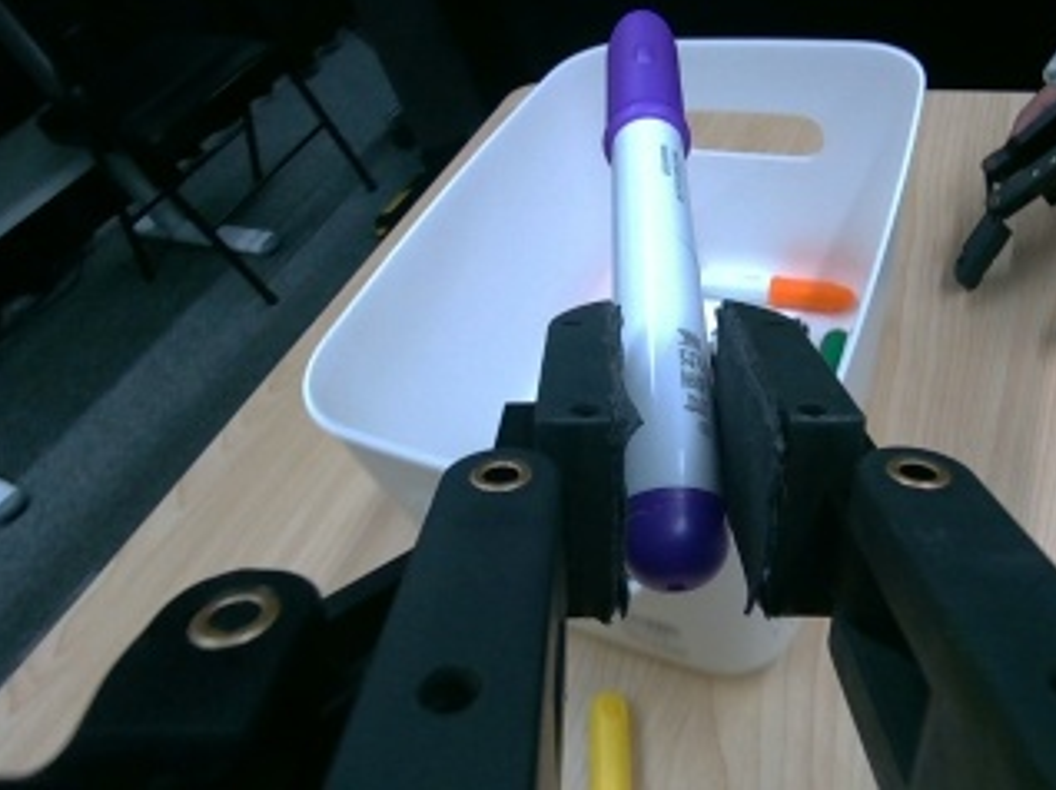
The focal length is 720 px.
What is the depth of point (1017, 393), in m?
0.364
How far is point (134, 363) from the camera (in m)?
1.652
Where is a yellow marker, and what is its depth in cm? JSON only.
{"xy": [612, 755], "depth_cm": 27.9}
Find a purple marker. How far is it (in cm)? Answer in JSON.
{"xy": [675, 529], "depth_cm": 9.7}
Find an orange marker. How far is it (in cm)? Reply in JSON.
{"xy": [728, 283], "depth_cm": 43.1}
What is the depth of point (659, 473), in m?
0.101
